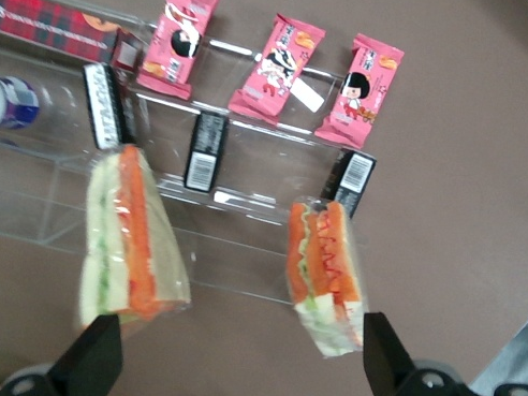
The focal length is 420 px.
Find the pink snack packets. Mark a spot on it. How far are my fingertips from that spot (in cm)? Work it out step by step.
Where the fingertips would meet: at (245, 317), depth ≈ 15.5 cm
Pink snack packets: at (274, 69), depth ≈ 44.3 cm
Forward = object depth - fingertip depth = 44.3 - 15.5 = 28.8 cm
Right of the fingertips ≈ 1.2 cm
Down from the fingertips ≈ -16.7 cm
Straight-line distance = √(forward² + right² + down²) = √(28.8² + 1.2² + (-16.7)²) = 33.3 cm
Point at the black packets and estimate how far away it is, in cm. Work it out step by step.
Position in the image: (205, 150)
Opposite edges: (198, 191), (213, 112)
Span in pixels = √((213 - 198)² + (191 - 112)²) = 80 px
Physical span ≈ 7.2 cm
Depth = focal length · physical span / span in pixels = 420 · 7.2 / 80 = 37.8 cm
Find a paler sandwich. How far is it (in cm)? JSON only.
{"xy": [128, 239], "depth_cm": 30.0}
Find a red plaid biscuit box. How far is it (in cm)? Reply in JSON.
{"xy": [20, 10], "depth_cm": 37.7}
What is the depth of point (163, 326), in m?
0.534
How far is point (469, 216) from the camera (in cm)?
54.4
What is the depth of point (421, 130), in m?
0.528
